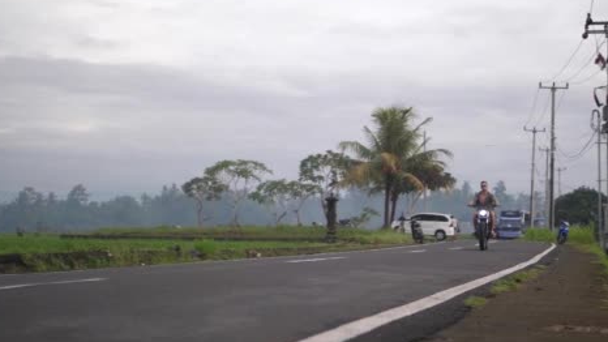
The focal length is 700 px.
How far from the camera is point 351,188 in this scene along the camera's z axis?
42085mm

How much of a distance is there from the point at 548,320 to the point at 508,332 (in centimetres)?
84

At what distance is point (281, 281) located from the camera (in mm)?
8439

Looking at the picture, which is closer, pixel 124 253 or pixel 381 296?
pixel 381 296

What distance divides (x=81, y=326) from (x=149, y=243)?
19.3 metres

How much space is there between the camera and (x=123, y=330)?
4.81 m

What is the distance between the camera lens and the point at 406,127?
41.9m

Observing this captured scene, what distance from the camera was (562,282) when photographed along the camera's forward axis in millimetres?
9816

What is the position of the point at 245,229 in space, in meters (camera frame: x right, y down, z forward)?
(-3.82, 3.84, 46.72)

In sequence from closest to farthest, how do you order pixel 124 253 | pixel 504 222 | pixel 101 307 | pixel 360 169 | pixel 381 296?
pixel 101 307 < pixel 381 296 < pixel 124 253 < pixel 360 169 < pixel 504 222

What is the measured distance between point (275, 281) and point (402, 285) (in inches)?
60.8

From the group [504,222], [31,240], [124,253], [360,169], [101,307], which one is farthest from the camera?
[504,222]

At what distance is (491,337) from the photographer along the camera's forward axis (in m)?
4.83

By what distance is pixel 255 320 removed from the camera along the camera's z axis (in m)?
5.40

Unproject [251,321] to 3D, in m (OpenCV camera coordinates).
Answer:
(-0.40, 1.14, 5.34)

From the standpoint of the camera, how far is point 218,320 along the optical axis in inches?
211

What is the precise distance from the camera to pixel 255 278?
8.71 m

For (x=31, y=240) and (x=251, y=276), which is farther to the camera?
(x=31, y=240)

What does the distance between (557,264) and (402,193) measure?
100 ft

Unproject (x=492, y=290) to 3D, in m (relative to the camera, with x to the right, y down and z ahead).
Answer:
(2.25, 1.43, 8.30)

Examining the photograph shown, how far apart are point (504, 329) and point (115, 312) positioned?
3.01 meters

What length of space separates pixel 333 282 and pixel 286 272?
55.7 inches

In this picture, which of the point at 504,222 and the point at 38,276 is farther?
the point at 504,222
